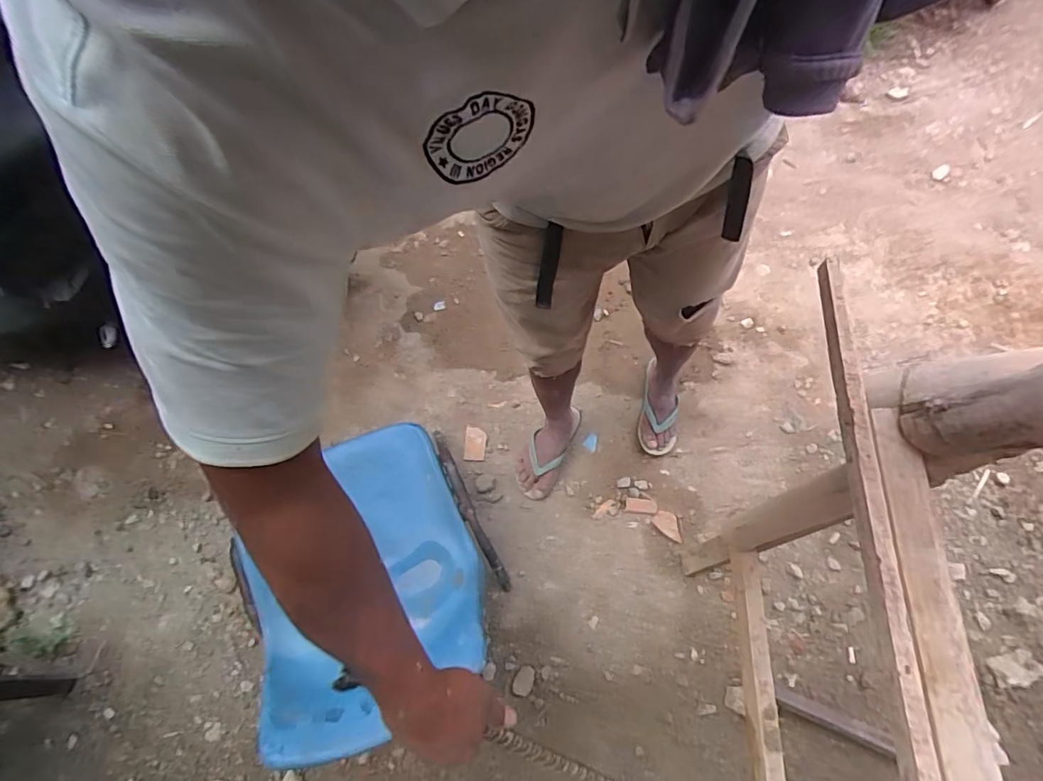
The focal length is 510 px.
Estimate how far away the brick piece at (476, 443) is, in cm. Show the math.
Opposite edges: (477, 427), (473, 461)
True size ≈ 9.1 cm
Size in pixels = √((477 - 473)² + (461 - 427)²) = 34 px
Depth = focal length · true size / size in pixels = 510 · 9.1 / 34 = 136.5 cm
